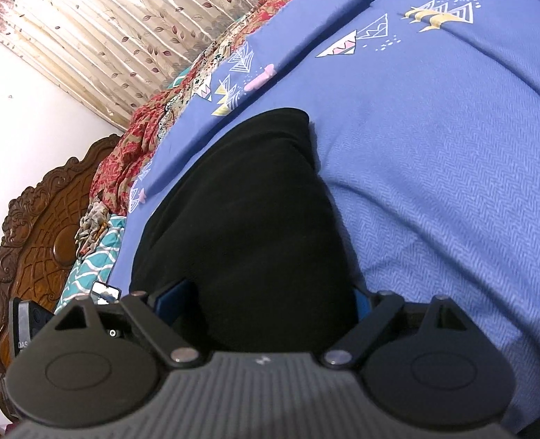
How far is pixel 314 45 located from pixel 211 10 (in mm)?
859

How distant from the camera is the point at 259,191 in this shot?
6.18 inches

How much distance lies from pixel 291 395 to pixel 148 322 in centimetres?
5.1

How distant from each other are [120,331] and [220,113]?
570mm

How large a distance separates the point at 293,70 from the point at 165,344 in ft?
1.61

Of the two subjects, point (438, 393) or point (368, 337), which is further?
point (368, 337)

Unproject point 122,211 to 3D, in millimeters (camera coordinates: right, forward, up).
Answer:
(-607, 945, 36)

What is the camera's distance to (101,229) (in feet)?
2.88

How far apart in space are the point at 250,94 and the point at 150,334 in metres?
0.54

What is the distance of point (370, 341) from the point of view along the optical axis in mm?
64

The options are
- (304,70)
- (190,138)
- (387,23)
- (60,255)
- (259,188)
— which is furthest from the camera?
(60,255)

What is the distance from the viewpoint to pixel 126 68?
1134mm

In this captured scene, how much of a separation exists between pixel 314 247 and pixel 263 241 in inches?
1.09

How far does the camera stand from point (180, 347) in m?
0.06

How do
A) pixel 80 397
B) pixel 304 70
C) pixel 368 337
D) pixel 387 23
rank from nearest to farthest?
pixel 80 397 < pixel 368 337 < pixel 387 23 < pixel 304 70

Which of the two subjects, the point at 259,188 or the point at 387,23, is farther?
the point at 387,23

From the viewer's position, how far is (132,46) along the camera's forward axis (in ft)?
3.37

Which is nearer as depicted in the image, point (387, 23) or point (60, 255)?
point (387, 23)

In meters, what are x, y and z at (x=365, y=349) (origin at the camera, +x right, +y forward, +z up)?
(0.026, 0.061, -0.036)

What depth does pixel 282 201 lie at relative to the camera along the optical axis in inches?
5.87

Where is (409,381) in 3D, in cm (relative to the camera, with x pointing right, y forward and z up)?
(3.4, 4.6, -3.8)

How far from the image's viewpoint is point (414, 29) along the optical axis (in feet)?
0.79

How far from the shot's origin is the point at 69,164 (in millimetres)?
1009
